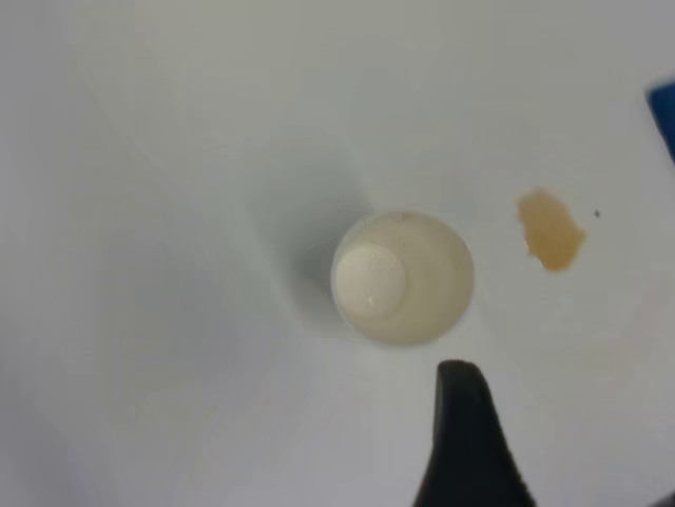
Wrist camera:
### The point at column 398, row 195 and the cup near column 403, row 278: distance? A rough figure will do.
3 in

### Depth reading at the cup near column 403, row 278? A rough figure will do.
20 in

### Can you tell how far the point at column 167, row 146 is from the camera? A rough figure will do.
20 in

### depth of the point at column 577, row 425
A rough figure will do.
21 in

